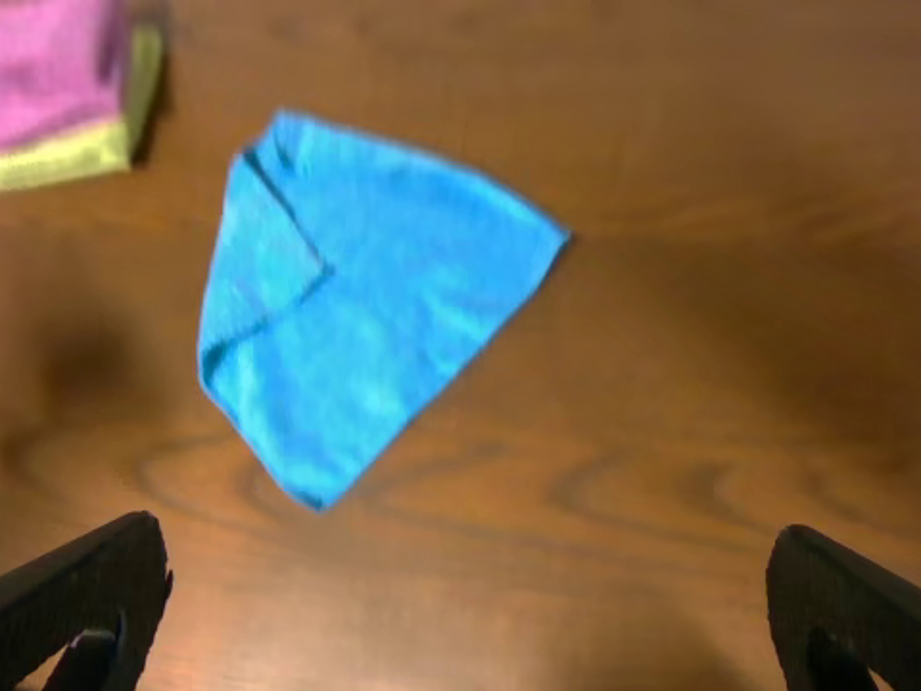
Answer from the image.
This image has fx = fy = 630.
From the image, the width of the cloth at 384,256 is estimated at eleven inches.
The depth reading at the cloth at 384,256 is twenty-one inches.
